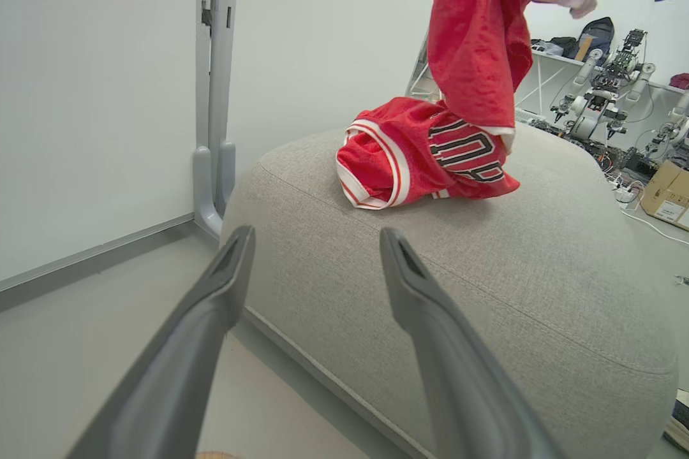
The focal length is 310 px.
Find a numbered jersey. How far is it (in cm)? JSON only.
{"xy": [413, 155], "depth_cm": 34.3}
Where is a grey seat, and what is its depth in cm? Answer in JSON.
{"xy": [529, 254], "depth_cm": 32.8}
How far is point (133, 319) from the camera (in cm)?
58.5
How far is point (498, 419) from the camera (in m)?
0.061
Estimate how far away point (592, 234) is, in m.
0.383
